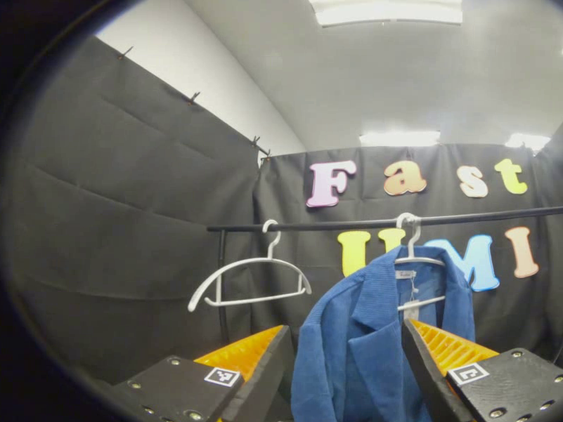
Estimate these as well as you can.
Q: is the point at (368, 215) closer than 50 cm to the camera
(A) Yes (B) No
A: (B) No
